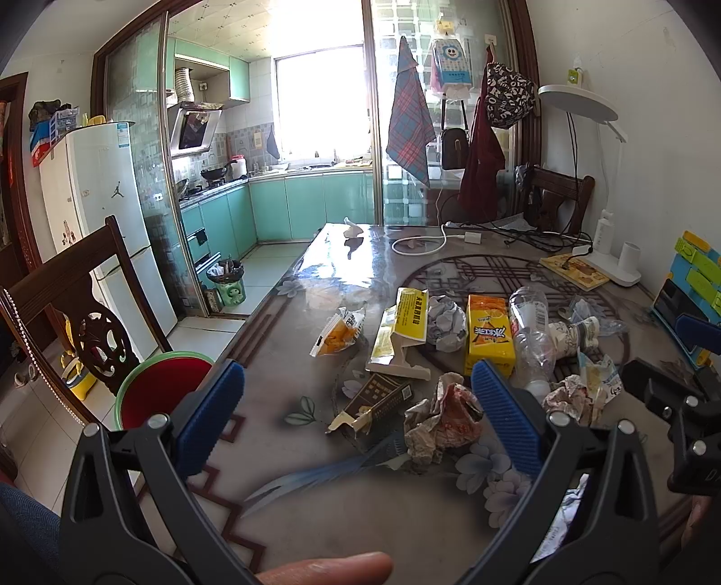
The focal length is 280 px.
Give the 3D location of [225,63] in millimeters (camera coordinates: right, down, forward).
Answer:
(-1450, -2368, 2024)

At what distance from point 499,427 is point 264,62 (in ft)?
12.57

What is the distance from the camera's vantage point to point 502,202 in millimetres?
1180

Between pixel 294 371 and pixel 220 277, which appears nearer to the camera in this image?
pixel 294 371

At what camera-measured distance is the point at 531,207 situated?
3.292ft

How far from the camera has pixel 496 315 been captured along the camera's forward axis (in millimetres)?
339

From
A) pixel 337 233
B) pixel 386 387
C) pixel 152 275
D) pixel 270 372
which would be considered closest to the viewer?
pixel 386 387

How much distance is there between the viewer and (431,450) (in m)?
0.19

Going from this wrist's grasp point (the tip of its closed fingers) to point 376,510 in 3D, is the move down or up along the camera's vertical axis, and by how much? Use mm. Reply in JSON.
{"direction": "down", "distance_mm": 153}

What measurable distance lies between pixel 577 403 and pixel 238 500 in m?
0.32

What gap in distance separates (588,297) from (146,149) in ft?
7.21

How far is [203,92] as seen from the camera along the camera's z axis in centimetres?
223.0

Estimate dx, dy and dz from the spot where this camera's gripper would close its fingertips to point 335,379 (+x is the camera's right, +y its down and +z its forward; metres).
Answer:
(-0.028, 0.079, 0.180)

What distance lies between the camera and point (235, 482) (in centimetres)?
18.9

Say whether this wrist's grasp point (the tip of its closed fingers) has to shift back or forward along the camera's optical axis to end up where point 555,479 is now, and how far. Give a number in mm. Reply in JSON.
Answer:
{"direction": "back", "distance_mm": 91}

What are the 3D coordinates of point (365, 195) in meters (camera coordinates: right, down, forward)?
(0.059, -0.863, 2.660)

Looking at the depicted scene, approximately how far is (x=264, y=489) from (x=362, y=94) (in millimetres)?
3322

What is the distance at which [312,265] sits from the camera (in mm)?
599

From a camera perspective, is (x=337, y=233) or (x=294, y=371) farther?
(x=337, y=233)

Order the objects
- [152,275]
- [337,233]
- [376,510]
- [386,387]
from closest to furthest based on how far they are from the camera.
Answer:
[376,510] → [386,387] → [337,233] → [152,275]

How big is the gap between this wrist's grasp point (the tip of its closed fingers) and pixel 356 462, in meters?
0.15

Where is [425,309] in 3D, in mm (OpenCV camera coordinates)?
(85, 35, 347)

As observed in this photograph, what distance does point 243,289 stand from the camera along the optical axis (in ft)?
6.39

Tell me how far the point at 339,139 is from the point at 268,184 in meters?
0.95

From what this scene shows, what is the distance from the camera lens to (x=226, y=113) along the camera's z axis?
9.056ft

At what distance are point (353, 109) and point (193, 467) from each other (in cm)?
329.1

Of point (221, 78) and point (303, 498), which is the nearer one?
point (303, 498)
